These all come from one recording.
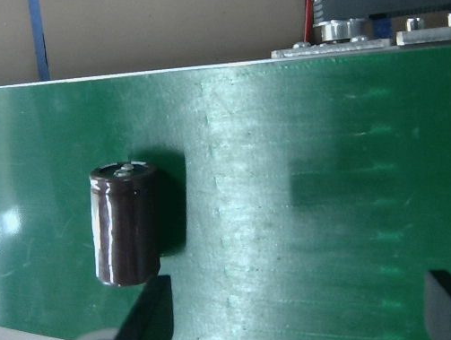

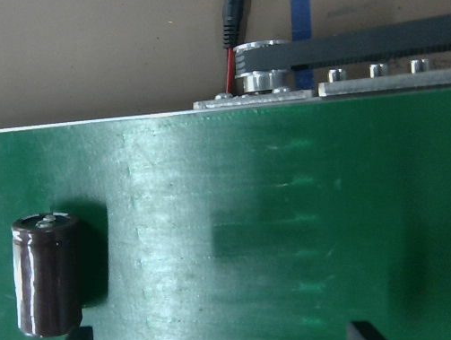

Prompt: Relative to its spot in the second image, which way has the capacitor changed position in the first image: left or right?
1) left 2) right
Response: 2)

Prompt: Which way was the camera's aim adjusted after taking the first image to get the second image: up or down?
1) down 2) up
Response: 2)

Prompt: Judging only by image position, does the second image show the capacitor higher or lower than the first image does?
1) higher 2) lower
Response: 2)

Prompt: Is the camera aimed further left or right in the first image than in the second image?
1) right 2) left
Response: 2)

